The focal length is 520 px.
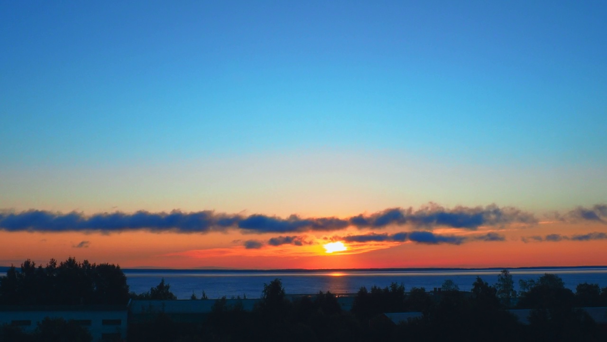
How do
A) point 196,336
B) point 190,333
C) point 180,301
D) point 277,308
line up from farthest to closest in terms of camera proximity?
point 180,301
point 277,308
point 190,333
point 196,336

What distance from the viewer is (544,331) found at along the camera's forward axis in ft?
126

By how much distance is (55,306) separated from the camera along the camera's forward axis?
56.2 metres

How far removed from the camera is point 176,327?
43.2 m

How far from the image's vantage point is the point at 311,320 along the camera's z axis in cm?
4769

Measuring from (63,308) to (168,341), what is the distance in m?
20.1

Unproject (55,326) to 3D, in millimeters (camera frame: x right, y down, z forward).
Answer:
(-18656, 11671, 38812)

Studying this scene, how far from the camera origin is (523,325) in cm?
4078

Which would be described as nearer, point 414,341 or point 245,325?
point 414,341

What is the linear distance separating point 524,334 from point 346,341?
44.1 feet

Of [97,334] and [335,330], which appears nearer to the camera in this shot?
[335,330]

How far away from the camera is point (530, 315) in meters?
43.5

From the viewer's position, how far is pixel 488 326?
1519 inches

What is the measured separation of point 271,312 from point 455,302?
17791mm

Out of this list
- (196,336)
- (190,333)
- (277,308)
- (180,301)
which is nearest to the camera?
(196,336)

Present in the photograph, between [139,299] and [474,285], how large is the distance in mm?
48370

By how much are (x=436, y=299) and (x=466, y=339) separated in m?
32.5

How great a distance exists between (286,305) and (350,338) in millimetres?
12498

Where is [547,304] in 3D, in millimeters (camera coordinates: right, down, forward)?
(19685, 10791, 41750)

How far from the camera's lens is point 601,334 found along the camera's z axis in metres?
40.6

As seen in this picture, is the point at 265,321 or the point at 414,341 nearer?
the point at 414,341

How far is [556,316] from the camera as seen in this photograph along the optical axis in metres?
39.1

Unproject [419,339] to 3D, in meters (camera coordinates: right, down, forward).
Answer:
(8.69, 12.54, 38.53)
